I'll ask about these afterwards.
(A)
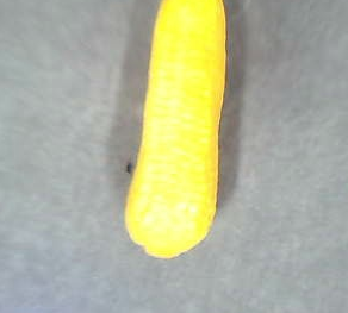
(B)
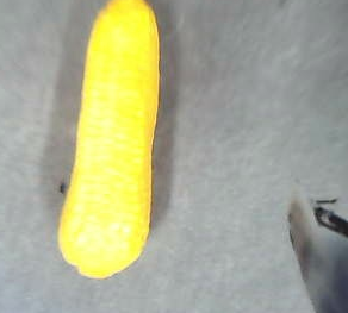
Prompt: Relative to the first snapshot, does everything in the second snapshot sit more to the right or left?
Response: left

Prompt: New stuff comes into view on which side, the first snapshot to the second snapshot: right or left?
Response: right

